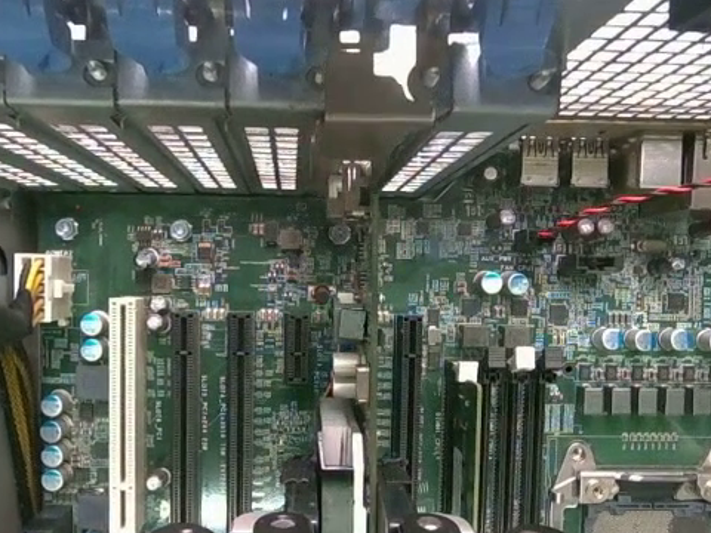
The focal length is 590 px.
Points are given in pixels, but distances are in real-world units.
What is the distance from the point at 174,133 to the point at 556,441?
0.18 m

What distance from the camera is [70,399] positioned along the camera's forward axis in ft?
0.67

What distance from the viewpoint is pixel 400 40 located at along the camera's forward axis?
0.11m

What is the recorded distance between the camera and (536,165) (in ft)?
0.69

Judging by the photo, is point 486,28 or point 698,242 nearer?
point 486,28

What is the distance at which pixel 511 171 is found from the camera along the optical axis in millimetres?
222

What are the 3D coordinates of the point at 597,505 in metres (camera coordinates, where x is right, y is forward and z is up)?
(0.092, 0.223, -0.091)

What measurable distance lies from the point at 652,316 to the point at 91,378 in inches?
8.33

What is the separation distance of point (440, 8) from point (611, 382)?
17.2 cm

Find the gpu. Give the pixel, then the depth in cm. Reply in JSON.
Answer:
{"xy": [341, 511], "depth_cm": 13.1}

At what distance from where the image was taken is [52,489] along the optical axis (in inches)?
7.73

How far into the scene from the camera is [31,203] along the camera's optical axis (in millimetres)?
206

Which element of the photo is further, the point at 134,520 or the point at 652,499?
the point at 652,499

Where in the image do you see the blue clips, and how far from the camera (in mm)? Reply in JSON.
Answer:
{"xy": [268, 11], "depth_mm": 94}

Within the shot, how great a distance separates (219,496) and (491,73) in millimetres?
173

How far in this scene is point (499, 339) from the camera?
0.725 ft

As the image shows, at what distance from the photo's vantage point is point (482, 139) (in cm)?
13.4

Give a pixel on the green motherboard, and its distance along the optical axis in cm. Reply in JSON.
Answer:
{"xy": [505, 326], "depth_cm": 22.0}

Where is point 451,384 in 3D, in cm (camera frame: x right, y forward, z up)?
(3.4, 21.3, -4.3)

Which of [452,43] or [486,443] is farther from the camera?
[486,443]
